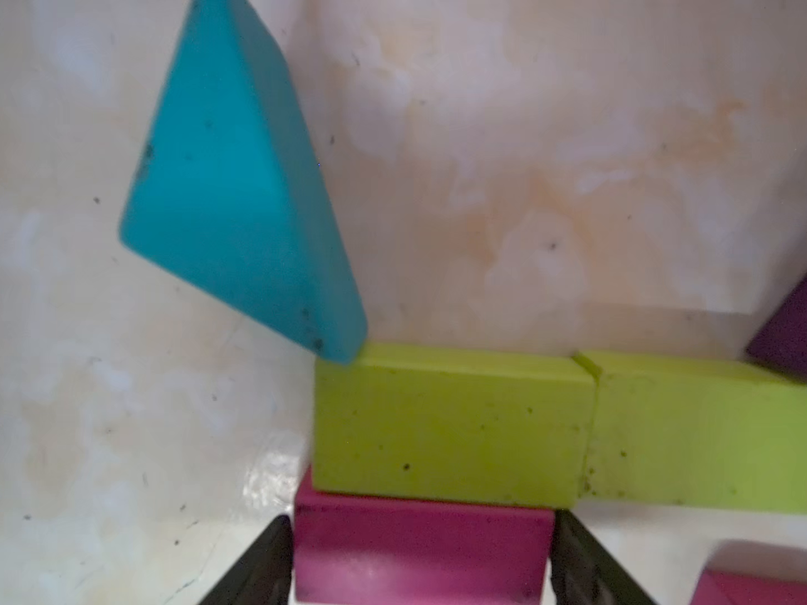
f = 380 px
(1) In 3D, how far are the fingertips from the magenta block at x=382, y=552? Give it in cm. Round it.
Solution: 1 centimeter
